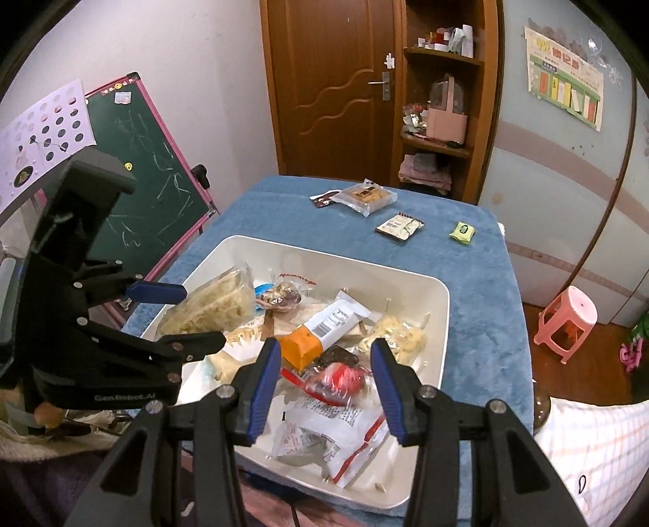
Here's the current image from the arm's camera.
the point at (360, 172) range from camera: 159.0 cm.
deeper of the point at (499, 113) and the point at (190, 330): The point at (499, 113).
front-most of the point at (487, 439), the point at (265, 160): The point at (487, 439).
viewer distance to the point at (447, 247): 43.0 cm.
